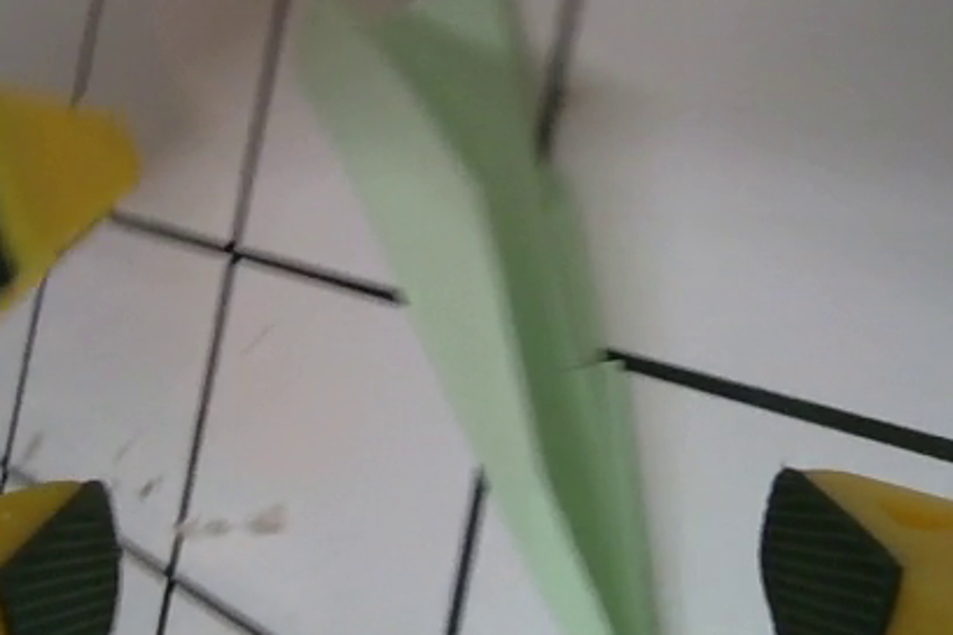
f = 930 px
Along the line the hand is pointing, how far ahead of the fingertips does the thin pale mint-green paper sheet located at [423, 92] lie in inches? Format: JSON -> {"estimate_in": 6.3}
